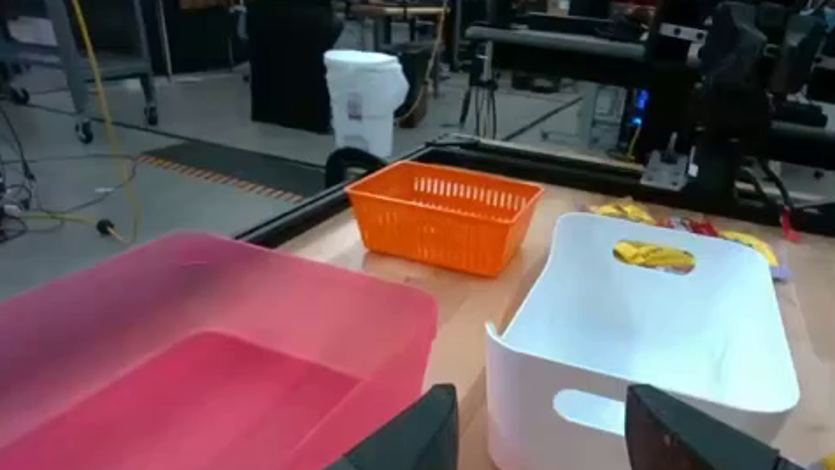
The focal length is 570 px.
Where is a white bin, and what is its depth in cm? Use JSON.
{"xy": [618, 323], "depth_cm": 42.4}
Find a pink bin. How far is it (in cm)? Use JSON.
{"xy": [149, 393], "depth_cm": 32.1}
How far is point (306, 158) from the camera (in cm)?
360.2
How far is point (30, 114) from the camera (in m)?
3.836
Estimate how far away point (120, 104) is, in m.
4.155
